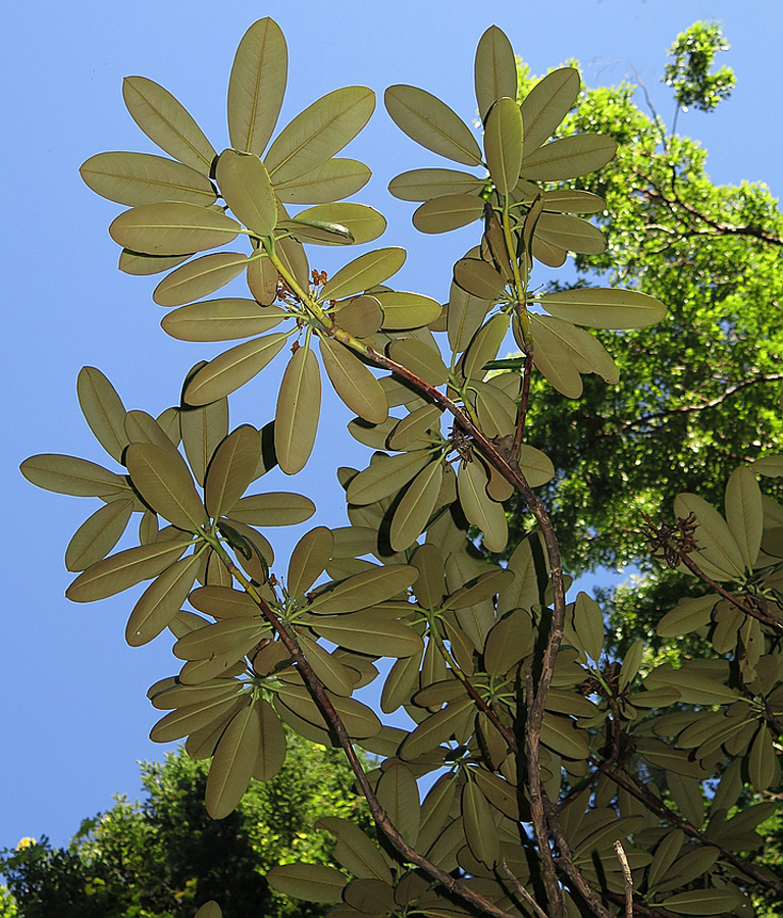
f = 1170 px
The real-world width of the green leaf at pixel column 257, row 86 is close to 5 cm.
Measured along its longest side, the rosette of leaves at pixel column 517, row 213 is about 36 cm.
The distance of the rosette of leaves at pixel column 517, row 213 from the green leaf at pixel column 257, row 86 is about 31 cm.
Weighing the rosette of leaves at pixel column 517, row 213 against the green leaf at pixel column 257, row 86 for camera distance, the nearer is the green leaf.
